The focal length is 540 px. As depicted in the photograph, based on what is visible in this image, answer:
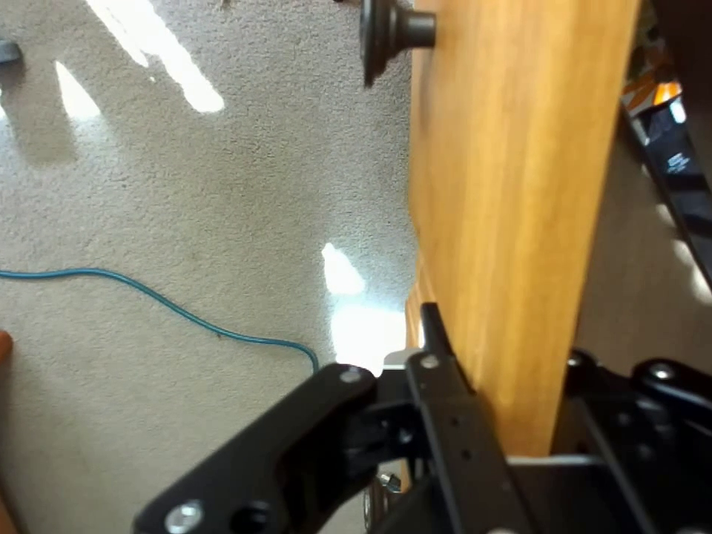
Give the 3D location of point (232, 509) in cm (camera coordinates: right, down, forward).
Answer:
(-1.9, 3.7, 8.3)

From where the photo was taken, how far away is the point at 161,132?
774mm

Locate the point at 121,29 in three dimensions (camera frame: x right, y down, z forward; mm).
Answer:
(-301, -306, 716)

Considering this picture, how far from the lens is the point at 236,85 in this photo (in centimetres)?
74.8

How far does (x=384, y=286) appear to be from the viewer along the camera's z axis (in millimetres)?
887

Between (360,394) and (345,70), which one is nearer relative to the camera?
(360,394)

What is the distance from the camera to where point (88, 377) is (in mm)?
953

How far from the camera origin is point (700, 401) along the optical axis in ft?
0.354

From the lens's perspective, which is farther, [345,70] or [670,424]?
[345,70]

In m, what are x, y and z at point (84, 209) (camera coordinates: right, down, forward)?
(-0.400, -0.085, 0.821)

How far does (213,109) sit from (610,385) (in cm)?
73.3

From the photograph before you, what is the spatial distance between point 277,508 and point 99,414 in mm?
1032

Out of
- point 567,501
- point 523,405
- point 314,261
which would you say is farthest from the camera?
point 314,261

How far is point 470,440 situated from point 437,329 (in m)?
0.055

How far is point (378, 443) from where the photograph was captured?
0.398ft

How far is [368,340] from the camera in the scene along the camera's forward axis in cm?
93.1

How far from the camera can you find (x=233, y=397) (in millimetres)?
979

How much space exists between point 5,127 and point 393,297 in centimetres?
60.7

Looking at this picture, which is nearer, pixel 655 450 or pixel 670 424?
pixel 655 450

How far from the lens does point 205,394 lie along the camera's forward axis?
975 millimetres

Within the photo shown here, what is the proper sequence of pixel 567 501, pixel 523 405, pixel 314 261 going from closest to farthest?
pixel 567 501
pixel 523 405
pixel 314 261

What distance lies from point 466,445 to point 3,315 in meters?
0.996

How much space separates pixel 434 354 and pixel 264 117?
27.22 inches
